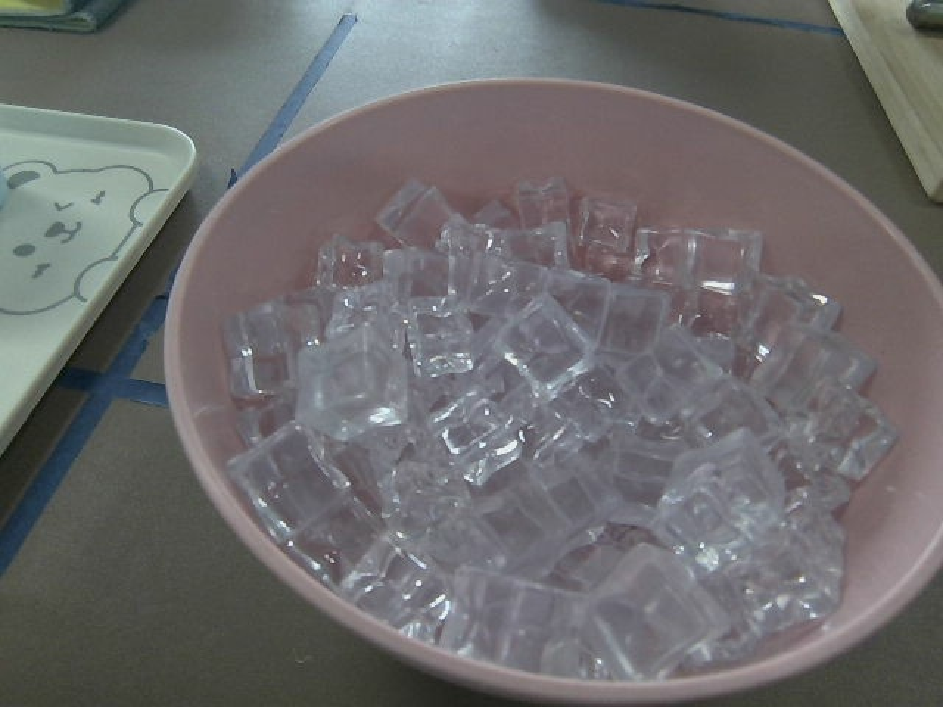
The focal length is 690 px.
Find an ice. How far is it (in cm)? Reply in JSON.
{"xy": [355, 379], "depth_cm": 18.5}
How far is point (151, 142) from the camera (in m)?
0.358
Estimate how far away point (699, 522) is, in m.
0.171
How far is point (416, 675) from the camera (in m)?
0.206
